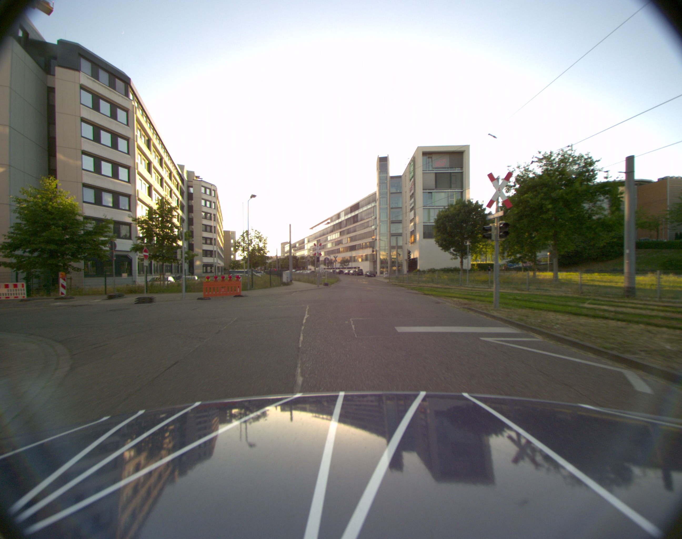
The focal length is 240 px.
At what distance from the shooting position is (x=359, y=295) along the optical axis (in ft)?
50.0

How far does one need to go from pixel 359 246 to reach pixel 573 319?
72.5 meters

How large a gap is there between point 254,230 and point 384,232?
39.1 metres

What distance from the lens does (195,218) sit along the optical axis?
67425mm

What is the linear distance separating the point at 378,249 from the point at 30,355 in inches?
2202

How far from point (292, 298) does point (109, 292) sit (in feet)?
44.9

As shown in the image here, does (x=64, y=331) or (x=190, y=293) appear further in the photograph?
(x=190, y=293)

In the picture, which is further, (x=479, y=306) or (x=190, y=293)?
(x=190, y=293)

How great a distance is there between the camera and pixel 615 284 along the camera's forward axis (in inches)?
866

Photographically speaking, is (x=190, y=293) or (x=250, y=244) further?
(x=250, y=244)

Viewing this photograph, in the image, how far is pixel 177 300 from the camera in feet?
47.2

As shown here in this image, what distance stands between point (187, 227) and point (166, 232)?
44.4m

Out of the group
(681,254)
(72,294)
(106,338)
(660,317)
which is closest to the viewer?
(106,338)

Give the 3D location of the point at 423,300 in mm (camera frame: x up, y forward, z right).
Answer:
(-1462, 12211, 4145)

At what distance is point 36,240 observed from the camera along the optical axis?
1635cm

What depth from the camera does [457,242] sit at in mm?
31520

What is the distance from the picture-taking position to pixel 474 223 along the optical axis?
99.5ft

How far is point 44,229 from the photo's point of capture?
18.0m

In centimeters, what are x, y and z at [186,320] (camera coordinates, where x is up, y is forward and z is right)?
(-171, 852, -554)

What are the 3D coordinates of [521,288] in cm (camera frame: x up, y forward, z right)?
(-125, 1839, 1375)

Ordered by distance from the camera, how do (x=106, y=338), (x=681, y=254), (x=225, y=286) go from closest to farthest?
1. (x=106, y=338)
2. (x=225, y=286)
3. (x=681, y=254)

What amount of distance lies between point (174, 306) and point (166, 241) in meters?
10.3

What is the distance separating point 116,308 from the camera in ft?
39.3
